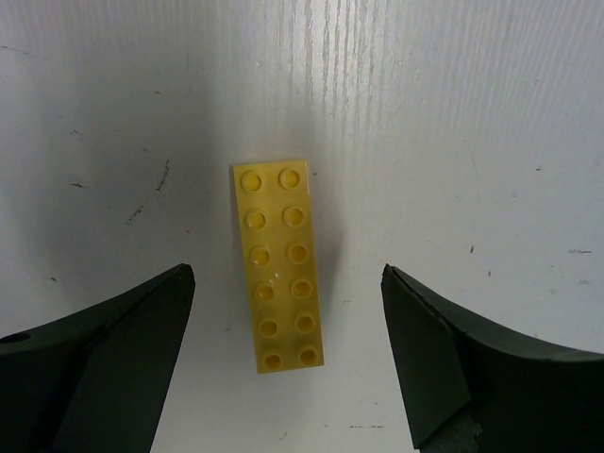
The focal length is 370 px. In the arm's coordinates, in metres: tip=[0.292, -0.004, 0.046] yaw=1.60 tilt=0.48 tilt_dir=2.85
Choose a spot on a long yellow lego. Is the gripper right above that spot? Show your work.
Long yellow lego: at (274, 193)
Where the gripper would land: (282, 256)
Offset right in the image ≈ -0.002 m
Offset up in the image ≈ 0.026 m
Image right, in the arm's axes = (cos(yaw), sin(yaw)) = (cos(1.60), sin(1.60)) = (-0.029, 1.000)
Image up, in the arm's axes = (-sin(yaw), cos(yaw)) = (-1.000, -0.029)
Move = offset right · image right + offset up · image up = -0.002 · (-0.029, 1.000) + 0.026 · (-1.000, -0.029) = (-0.026, -0.003) m
Target = tip + move = (0.292, -0.004) + (-0.026, -0.003) = (0.266, -0.007) m
Distance to move = √((-0.026)² + (-0.003)²) = 0.026 m
Lined up (within 0.02 m)? 0.026 ≥ 0.02, so no
